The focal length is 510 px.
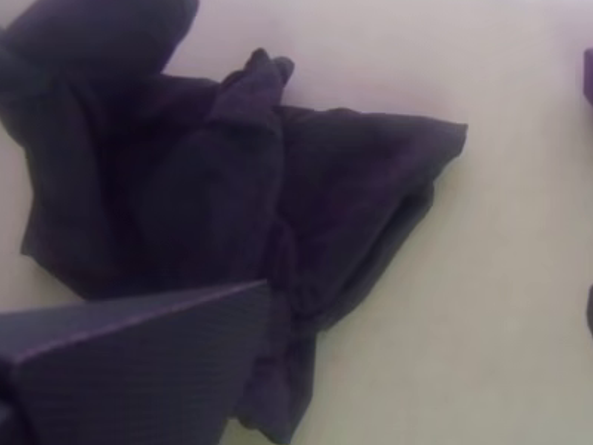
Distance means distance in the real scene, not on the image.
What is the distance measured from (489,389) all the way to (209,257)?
197mm

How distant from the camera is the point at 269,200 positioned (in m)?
0.337

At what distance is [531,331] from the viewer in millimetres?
284

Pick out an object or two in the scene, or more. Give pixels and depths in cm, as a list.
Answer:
- t-shirt [196, 168]: 34.2 cm

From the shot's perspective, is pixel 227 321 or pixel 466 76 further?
pixel 466 76

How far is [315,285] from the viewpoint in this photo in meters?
0.301

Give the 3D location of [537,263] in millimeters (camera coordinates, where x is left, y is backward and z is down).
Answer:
(-149, -294, 28)

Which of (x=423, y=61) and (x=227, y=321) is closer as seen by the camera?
(x=227, y=321)

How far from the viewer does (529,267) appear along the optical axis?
0.295 m

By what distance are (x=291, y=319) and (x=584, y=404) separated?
18.4 cm

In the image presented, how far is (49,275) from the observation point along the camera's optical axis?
0.418 m

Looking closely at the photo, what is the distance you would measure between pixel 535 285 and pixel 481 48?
0.604 ft

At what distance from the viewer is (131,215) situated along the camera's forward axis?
36.8 cm

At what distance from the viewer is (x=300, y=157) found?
1.119 feet

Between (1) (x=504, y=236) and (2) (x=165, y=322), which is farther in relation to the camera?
(1) (x=504, y=236)

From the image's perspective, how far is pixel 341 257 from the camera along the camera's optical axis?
302mm

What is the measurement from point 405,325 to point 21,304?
0.346 m

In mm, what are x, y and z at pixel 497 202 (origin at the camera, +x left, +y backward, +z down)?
(-130, -314, -12)
